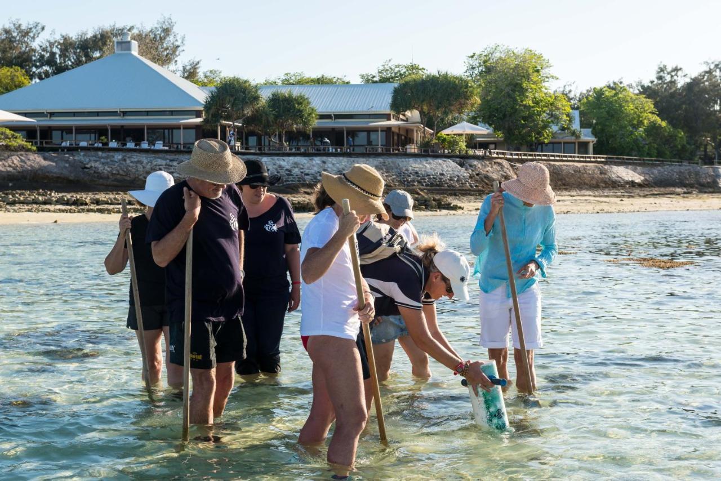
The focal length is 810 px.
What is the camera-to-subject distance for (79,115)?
53531mm

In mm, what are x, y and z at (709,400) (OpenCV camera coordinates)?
(2924, 1343, 6781)

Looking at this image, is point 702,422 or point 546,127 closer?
point 702,422

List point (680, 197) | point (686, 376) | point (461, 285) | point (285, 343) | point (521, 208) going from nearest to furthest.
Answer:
point (461, 285)
point (521, 208)
point (686, 376)
point (285, 343)
point (680, 197)

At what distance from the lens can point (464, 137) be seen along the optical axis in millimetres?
61906

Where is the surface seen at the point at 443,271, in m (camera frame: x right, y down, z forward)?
(0.53, 0.20, 5.12)

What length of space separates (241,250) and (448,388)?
280cm

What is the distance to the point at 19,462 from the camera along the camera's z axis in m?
5.25

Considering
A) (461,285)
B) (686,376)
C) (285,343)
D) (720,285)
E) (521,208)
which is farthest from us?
(720,285)

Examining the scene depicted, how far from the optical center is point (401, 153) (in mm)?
53500

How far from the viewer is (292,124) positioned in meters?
55.1

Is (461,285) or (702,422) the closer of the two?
(461,285)

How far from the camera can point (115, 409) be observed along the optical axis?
6523 mm

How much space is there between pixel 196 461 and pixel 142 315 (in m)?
1.39

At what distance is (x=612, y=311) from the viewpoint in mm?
11672

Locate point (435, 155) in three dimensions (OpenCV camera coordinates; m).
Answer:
(5.00, -5.72, 54.25)

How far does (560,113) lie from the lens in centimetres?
6750

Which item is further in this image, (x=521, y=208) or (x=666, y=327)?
(x=666, y=327)

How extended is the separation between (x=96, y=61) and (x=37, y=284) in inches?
1910

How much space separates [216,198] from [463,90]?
5563cm

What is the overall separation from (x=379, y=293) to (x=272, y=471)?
1.32m

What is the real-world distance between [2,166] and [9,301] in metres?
33.9

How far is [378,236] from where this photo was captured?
5078mm
